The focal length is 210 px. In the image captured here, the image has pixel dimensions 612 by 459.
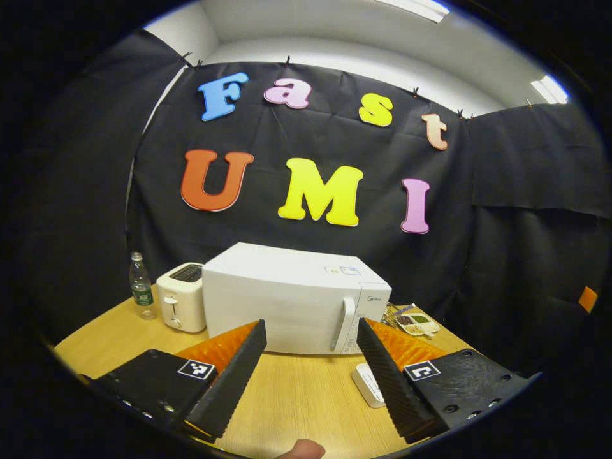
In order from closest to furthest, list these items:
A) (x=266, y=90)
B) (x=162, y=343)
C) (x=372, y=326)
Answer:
(x=372, y=326), (x=162, y=343), (x=266, y=90)

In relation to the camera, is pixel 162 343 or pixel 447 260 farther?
pixel 447 260

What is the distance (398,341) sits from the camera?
0.10 metres

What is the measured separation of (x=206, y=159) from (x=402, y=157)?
0.87 metres

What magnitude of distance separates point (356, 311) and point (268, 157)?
0.71 meters

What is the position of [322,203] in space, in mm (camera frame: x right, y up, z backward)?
(66, 122, -818)

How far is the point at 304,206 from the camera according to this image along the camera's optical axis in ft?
2.67

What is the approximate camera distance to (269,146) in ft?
2.55

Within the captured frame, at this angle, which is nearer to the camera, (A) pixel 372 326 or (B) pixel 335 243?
(A) pixel 372 326

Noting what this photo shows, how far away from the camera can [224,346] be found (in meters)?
0.10

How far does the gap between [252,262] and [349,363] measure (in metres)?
0.36

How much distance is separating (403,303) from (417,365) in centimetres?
98.0

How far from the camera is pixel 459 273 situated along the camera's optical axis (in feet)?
2.83

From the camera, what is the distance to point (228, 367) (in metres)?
0.07

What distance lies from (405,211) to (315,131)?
0.56 m

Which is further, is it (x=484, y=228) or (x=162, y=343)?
(x=484, y=228)

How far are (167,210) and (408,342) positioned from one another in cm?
88.7

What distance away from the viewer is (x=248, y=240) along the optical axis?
789 millimetres

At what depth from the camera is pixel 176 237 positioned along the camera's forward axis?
28.36 inches

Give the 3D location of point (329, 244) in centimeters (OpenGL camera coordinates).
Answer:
(9.5, -7.0, -82.8)

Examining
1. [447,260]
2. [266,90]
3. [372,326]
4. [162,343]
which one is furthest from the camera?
[447,260]

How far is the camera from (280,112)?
2.483 ft

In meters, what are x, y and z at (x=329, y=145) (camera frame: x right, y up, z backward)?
(0.097, 0.416, -0.810)
